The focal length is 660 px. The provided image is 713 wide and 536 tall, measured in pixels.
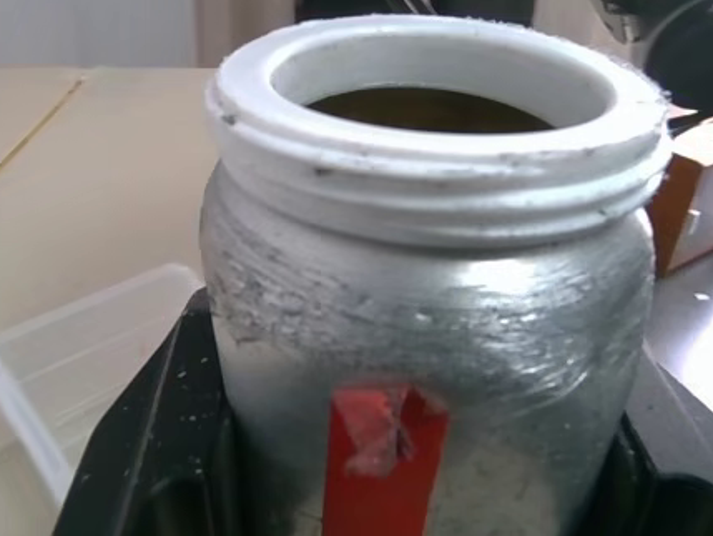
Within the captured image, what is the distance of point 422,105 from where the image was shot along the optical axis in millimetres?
72

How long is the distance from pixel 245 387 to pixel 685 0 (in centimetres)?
26.9

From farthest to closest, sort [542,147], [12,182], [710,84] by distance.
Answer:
[12,182]
[710,84]
[542,147]

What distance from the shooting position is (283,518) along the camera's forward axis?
67 millimetres

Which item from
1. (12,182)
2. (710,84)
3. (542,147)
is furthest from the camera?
(12,182)

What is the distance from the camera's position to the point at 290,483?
64mm

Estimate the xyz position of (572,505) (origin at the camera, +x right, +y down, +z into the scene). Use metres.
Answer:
(0.021, 0.023, 0.066)

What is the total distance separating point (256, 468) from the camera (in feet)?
0.216

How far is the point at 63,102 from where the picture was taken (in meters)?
0.574

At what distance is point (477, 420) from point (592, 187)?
0.070ft

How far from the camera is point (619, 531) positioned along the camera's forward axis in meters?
0.066

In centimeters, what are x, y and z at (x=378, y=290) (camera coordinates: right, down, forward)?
(0.2, 0.2, 5.4)

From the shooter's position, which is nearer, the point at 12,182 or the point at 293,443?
the point at 293,443

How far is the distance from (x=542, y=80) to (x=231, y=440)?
4.8 cm

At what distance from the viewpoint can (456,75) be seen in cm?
7.0

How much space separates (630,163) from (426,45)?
0.026m

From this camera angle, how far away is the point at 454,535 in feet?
0.206

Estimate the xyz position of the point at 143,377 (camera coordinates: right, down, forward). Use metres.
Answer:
(-0.023, 0.012, 0.070)

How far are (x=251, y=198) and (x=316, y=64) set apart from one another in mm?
19

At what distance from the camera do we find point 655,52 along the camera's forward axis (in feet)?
0.900

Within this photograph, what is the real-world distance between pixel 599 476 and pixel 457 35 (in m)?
0.047
